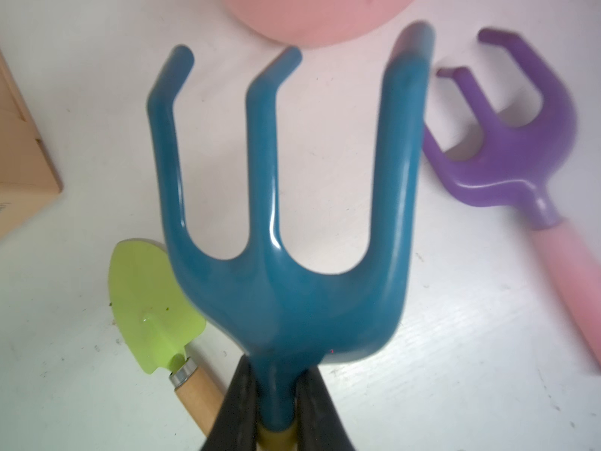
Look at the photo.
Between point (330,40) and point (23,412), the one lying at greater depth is point (23,412).
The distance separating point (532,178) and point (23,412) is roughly 16.7 inches.
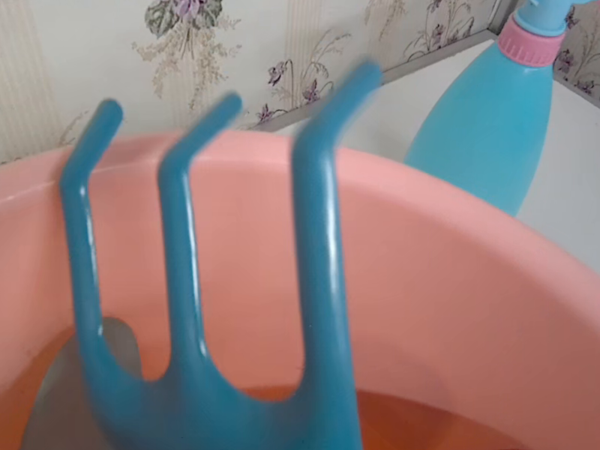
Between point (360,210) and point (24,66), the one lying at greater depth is point (24,66).
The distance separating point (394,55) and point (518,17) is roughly 9.9 inches.
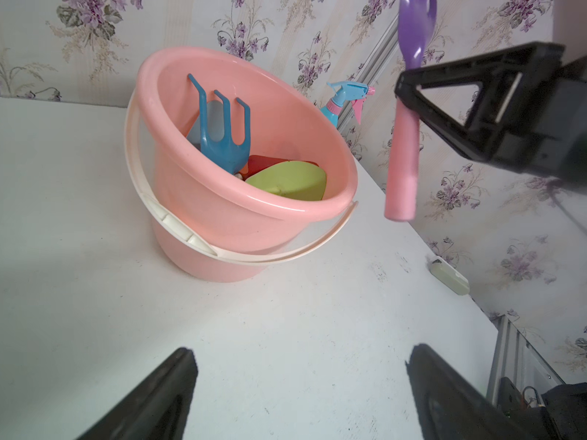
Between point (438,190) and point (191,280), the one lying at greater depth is point (438,190).
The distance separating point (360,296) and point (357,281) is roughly 1.1 inches.
